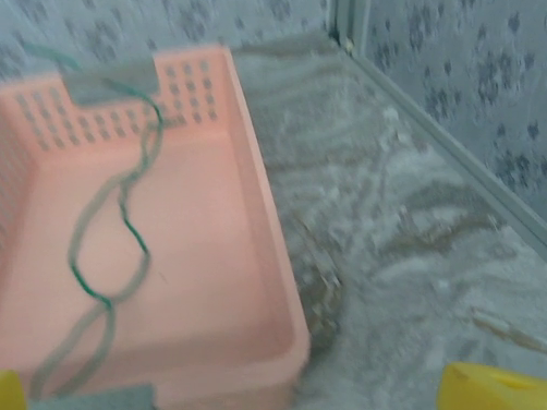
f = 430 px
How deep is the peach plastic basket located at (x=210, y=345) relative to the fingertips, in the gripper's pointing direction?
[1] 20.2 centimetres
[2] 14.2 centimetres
2
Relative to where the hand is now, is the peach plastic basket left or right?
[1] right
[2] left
2
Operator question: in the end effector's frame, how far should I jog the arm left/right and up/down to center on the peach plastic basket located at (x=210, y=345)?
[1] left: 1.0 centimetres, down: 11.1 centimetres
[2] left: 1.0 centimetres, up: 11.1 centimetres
1
